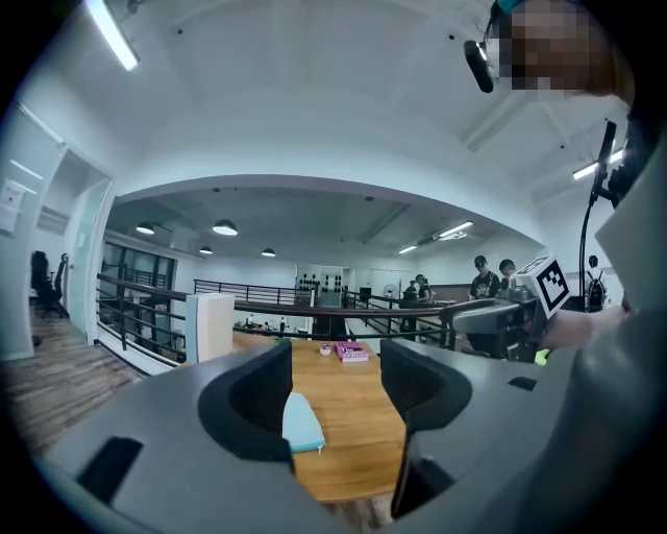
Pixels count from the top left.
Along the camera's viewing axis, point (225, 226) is 262.6 centimeters out.
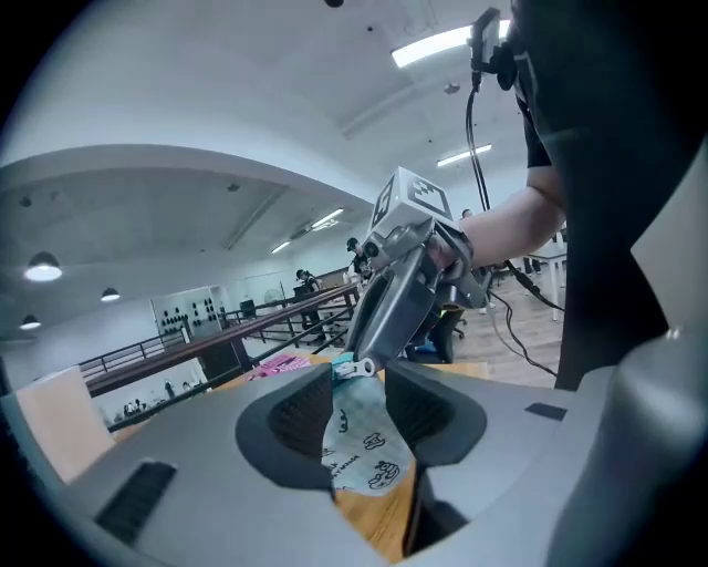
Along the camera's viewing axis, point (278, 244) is 544.9 centimeters out.
